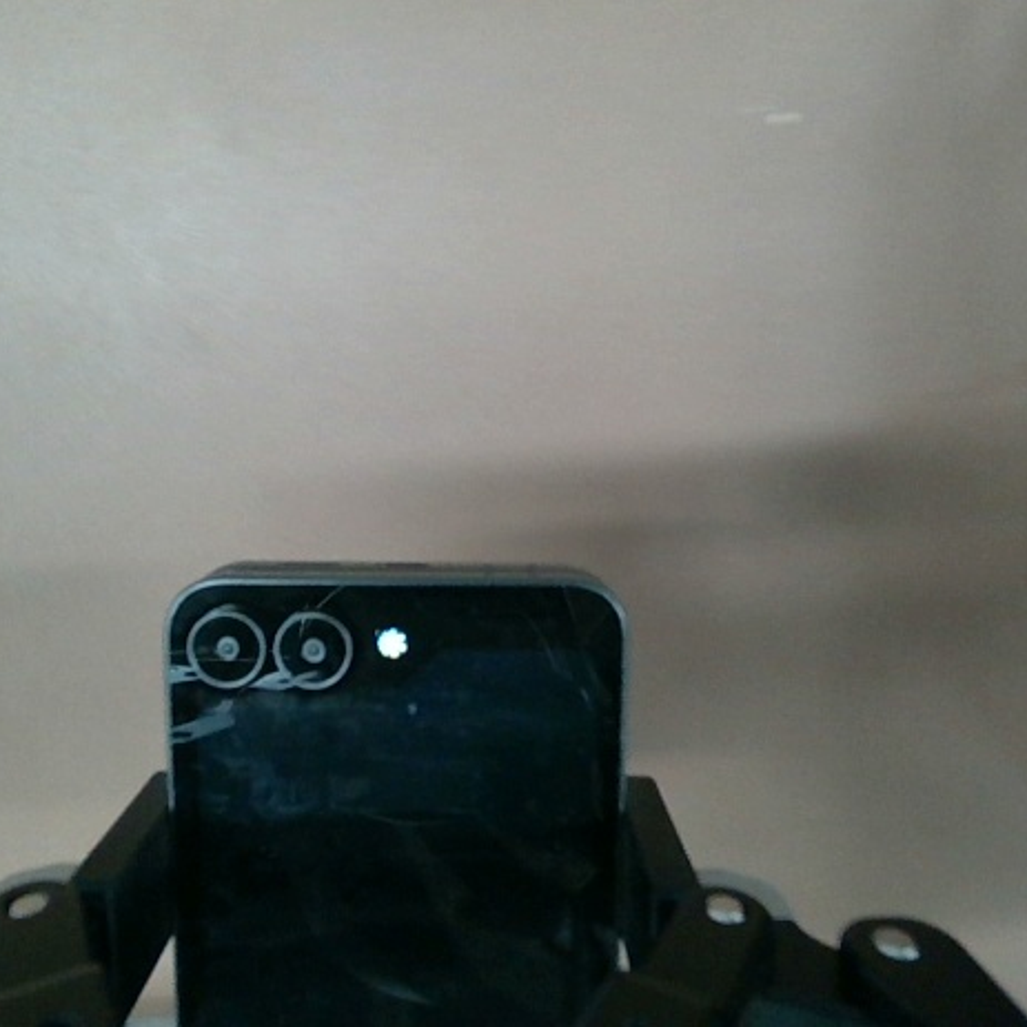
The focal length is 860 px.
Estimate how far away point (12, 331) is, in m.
0.301
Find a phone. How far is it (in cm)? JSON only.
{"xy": [400, 733], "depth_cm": 13.3}
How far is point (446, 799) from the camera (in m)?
0.134
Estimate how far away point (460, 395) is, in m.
0.311
